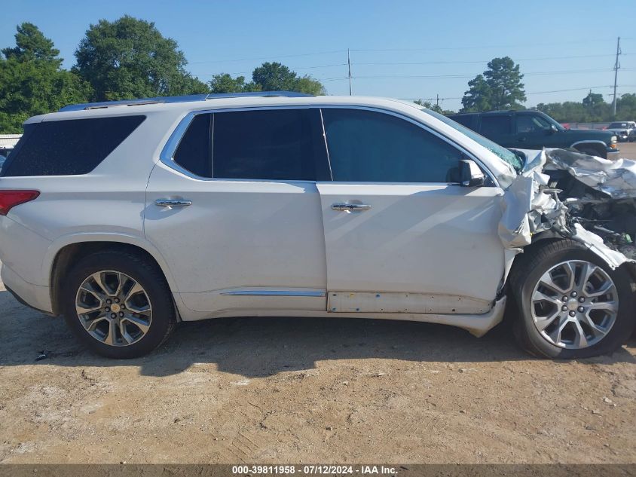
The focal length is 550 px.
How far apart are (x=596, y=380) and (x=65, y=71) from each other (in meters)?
59.4

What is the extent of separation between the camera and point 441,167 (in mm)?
3822

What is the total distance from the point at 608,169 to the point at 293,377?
9.95 feet

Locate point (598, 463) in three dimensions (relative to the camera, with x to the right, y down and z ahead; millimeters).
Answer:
(1400, 1120, 2741)

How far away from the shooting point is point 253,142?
4.02 meters

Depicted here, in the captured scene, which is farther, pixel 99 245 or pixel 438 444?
pixel 99 245

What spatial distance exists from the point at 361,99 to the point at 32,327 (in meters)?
3.57

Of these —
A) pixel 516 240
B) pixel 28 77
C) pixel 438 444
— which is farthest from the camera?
pixel 28 77

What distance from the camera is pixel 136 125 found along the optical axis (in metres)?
4.18

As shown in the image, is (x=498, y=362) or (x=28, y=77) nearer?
(x=498, y=362)

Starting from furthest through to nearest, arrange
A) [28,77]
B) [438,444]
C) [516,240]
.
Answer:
[28,77]
[516,240]
[438,444]

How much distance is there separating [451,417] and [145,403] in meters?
1.92

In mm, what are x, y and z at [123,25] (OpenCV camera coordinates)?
(-23404, -25622, 66078)

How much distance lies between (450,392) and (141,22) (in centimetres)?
7300

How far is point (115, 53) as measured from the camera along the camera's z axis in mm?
64266

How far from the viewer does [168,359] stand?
4.17 metres

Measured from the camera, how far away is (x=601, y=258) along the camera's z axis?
371 centimetres

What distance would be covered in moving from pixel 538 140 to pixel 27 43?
7054 centimetres

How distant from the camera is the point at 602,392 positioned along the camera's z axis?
134 inches

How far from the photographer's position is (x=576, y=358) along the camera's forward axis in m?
3.80

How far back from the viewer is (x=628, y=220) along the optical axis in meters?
4.47

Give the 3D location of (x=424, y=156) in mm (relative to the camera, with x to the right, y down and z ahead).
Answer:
(745, -574, 3843)
